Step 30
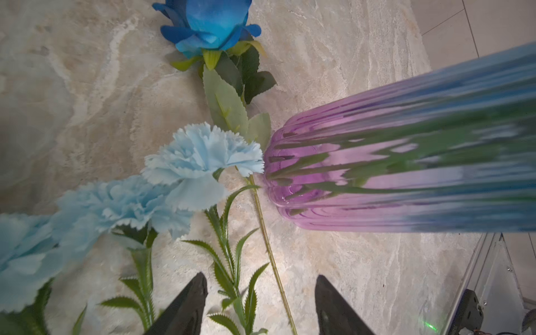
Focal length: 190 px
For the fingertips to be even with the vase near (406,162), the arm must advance 2.0 cm.
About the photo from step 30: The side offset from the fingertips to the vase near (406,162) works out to 6.9 cm to the right.
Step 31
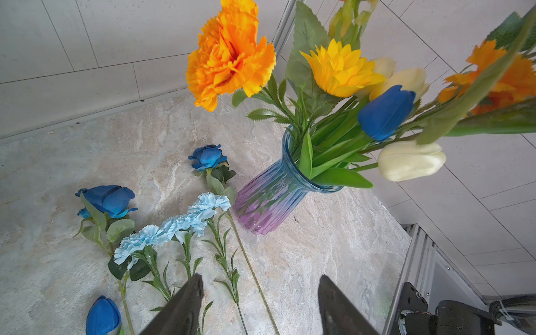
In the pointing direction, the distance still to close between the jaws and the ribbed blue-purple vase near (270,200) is 18.7 cm.
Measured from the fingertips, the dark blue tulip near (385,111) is 15.8 cm away.
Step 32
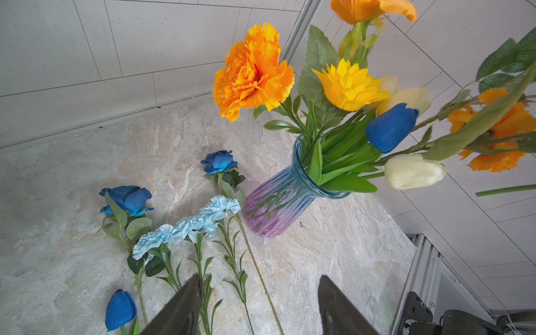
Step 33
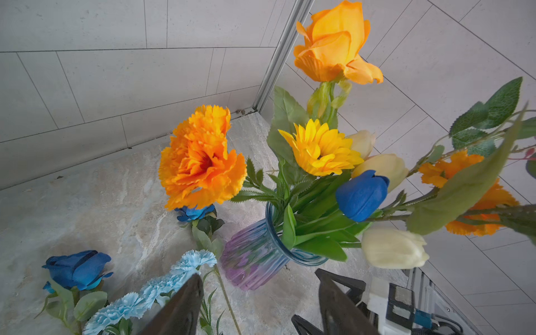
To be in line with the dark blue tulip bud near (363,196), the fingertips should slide 8.5 cm to the right.
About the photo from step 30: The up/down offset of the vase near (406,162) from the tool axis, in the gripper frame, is 5.1 cm up.
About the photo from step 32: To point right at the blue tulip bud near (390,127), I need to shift 12.1 cm to the right and 4.4 cm up.
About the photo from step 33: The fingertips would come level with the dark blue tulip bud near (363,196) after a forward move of 7.0 cm.
